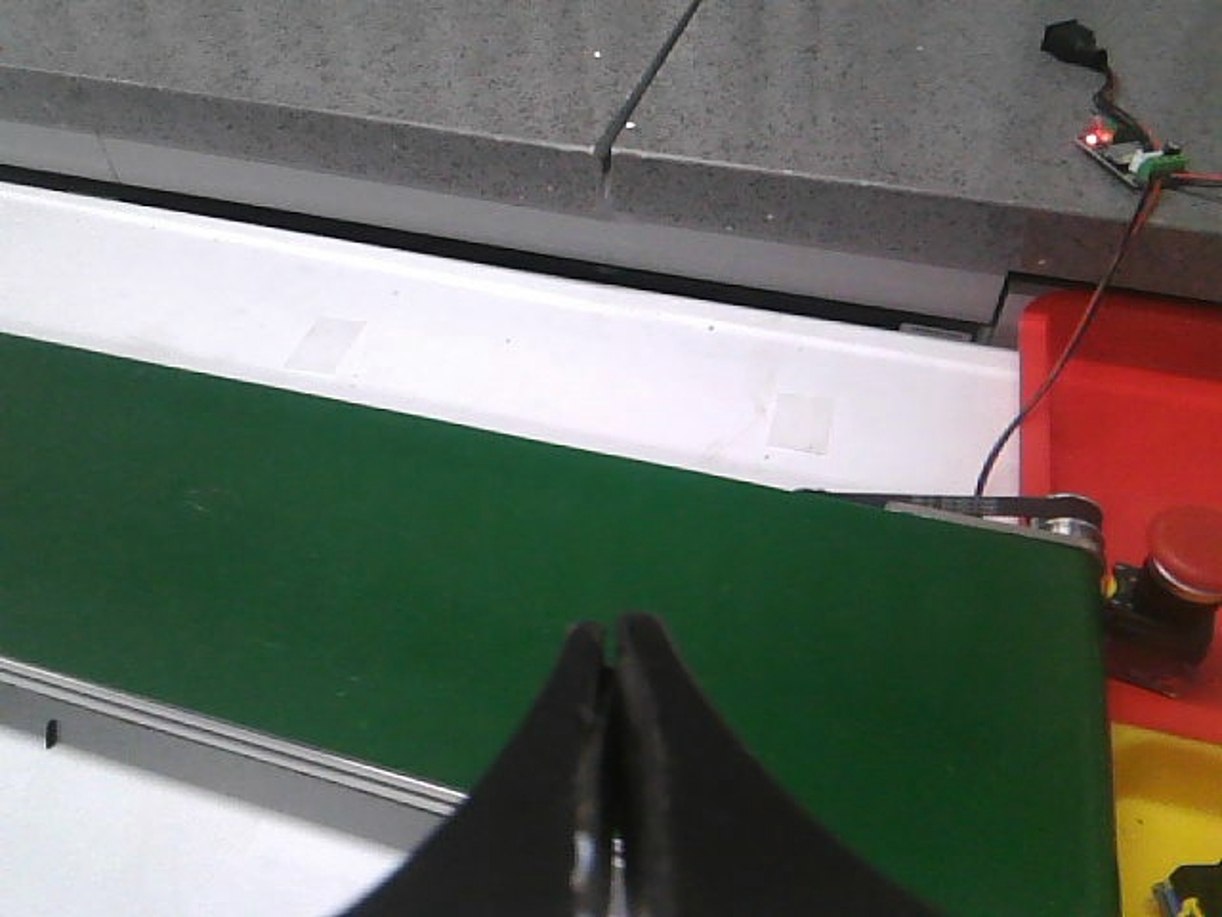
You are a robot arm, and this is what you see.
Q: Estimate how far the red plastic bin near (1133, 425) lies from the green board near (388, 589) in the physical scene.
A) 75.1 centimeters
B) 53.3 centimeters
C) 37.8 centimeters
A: C
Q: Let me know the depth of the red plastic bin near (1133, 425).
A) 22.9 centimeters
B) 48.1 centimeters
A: B
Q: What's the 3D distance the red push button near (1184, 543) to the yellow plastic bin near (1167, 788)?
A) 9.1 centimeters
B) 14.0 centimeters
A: A
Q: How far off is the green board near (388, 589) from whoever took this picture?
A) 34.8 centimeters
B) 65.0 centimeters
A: A
